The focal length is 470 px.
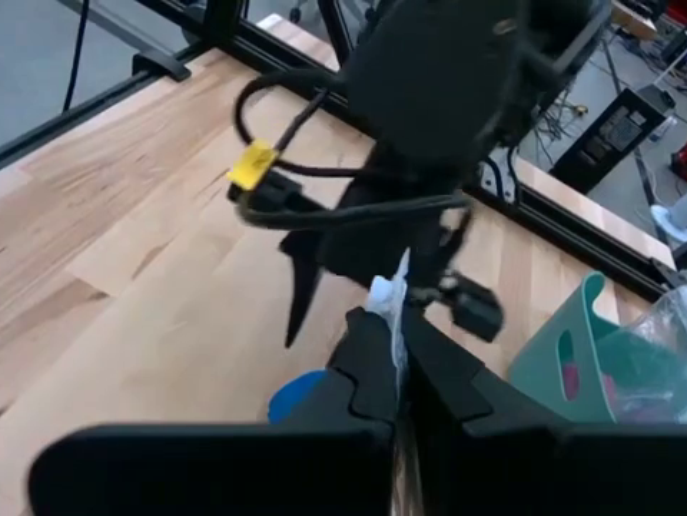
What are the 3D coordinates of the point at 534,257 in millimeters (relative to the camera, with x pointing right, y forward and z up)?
(248, 599, 1)

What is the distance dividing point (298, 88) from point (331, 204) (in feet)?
0.678

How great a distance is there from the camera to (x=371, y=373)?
0.072 meters

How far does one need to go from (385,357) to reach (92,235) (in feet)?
1.167

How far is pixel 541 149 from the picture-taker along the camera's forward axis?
8.683 ft

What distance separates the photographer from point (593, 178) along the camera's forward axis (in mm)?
2349

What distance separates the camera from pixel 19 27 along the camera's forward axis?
64.21 inches

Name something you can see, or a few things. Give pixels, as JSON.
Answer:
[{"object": "clear bag", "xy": [388, 298]}]

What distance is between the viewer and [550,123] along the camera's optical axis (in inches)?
114.91

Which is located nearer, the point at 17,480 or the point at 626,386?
the point at 17,480

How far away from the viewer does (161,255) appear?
1.247 feet

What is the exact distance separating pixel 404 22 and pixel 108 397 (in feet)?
0.916

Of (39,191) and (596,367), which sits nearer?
(596,367)

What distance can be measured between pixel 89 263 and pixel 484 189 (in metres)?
0.479

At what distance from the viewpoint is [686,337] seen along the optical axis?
0.338 m

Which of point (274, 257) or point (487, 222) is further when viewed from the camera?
point (487, 222)

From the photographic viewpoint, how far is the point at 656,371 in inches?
13.63

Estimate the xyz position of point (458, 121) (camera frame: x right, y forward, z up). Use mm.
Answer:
(46, 184, 55)
